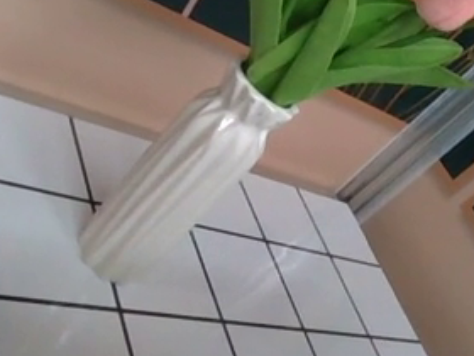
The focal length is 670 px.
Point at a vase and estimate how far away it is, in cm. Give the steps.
Position in the image: (214, 141)
Endpoints: (151, 148), (211, 205)
Size in pixels = √((211 - 151)² + (205 - 148)²) = 83 px
Real size ≈ 5.4 cm
Depth = focal length · real size / size in pixels = 670 · 5.4 / 83 = 43.6 cm
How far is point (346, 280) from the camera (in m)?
0.710
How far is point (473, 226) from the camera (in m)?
0.775
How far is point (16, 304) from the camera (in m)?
0.422
